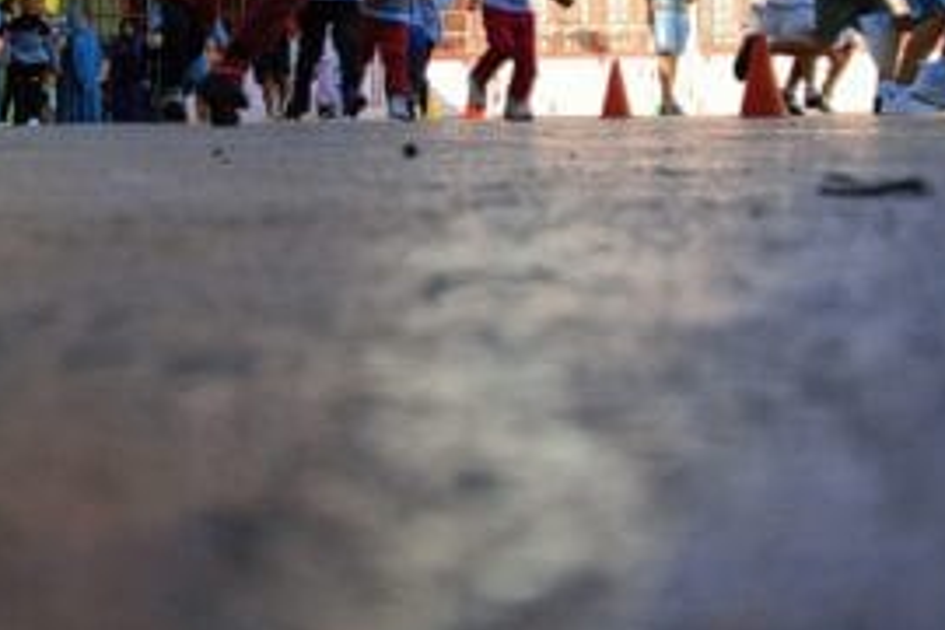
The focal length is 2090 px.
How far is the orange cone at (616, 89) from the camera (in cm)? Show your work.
Opposite edges: (616, 58), (616, 120)
Physical span ≈ 35.0 cm
Span in the image = 120 − 58 = 62 px
Distance from the camera = focal length × physical span / span in the image = 2090 × 35.0 / 62 = 1179.8 cm
